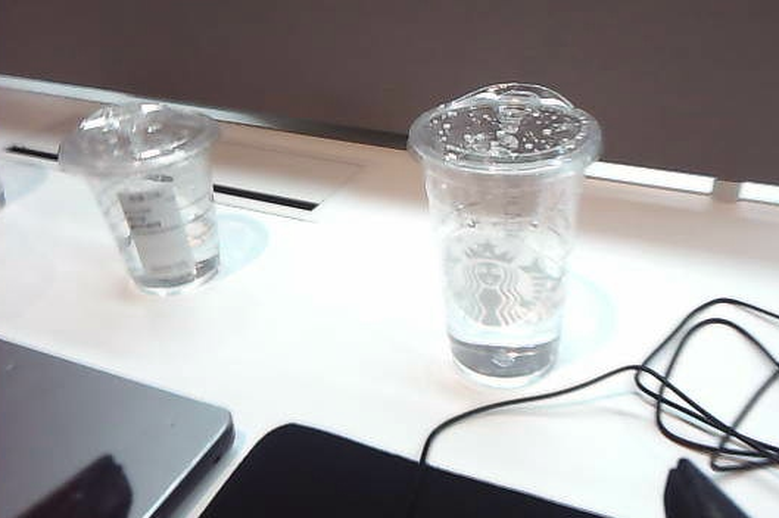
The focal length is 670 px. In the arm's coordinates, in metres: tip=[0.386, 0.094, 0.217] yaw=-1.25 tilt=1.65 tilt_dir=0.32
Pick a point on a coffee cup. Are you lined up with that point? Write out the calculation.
Coffee cup: pixel (502, 231)
Going straight down, the gripper lands: below the picture
Gap right in the picture ~ 0.025 m
Gap up in the picture ~ 0.213 m
Picture right, in the arm's axes = (cos(yaw), sin(yaw)) = (cos(-1.25), sin(-1.25)) = (0.315, -0.949)
Picture up, in the arm's axes = (-sin(yaw), cos(yaw)) = (0.949, 0.315)
Move = gap right * picture right + gap up * picture up = 0.025 * (0.315, -0.949) + 0.213 * (0.949, 0.315) = (0.210, 0.043) m
Goal = tip + move = (0.386, 0.094) + (0.210, 0.043) = (0.596, 0.137) m
Distance to move = sqrt(0.210**2 + 0.043**2) = 0.214 m
Lined up (within 0.02 m)? 0.214 >= 0.02, so no
